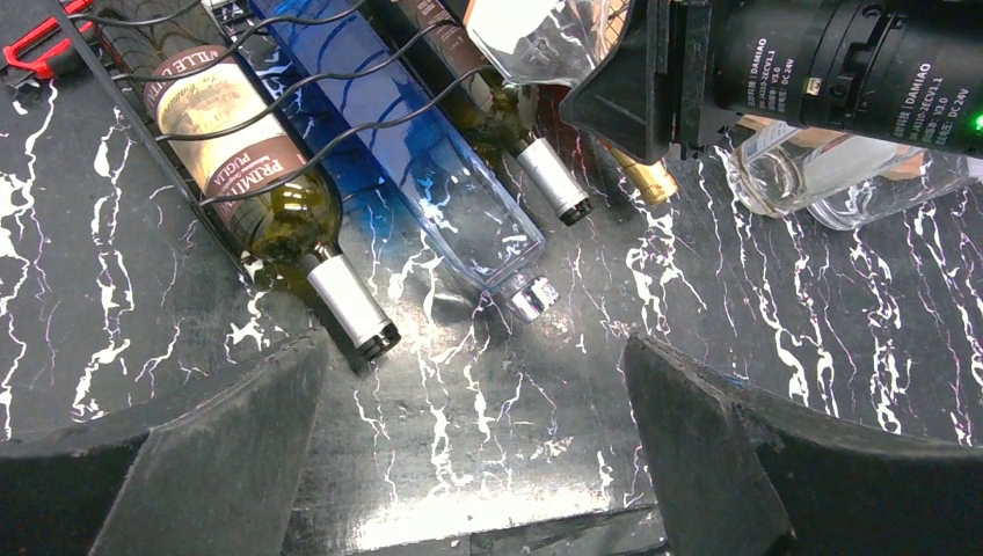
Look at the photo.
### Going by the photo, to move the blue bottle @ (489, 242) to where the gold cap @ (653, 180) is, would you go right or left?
Right

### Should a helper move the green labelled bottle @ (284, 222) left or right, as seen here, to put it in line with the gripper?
Right

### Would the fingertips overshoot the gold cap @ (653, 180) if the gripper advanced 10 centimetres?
No

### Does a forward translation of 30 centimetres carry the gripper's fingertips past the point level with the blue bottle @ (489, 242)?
Yes

